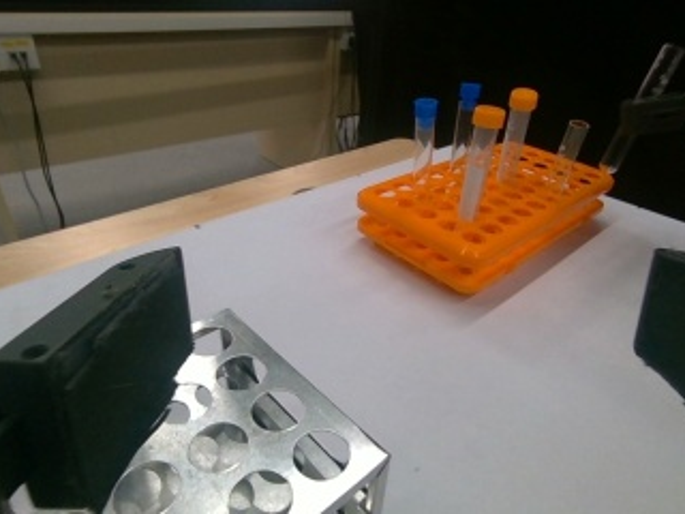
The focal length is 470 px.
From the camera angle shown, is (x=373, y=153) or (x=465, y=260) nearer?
(x=465, y=260)

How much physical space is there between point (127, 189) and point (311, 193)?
178.6cm

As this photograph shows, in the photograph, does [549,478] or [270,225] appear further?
[270,225]

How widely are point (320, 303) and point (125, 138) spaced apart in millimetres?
1412

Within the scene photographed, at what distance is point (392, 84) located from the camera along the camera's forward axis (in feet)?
4.87

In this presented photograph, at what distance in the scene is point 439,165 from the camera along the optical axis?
44.2cm

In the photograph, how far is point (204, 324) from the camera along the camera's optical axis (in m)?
0.20

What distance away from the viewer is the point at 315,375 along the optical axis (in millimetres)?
278

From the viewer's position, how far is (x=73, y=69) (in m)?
1.32

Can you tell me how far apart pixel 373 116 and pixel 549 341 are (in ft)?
4.35

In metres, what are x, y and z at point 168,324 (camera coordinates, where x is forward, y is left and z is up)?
(0.084, 0.031, -0.012)

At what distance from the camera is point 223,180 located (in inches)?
84.04

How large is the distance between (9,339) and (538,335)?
0.34 meters

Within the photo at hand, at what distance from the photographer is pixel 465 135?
1.308 ft

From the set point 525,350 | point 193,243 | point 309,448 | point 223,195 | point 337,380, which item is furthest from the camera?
point 223,195

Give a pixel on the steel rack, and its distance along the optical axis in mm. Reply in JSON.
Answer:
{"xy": [255, 429], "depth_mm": 158}

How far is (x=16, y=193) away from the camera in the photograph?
1422 mm

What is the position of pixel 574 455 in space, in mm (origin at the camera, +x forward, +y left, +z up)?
(236, -122, -104)
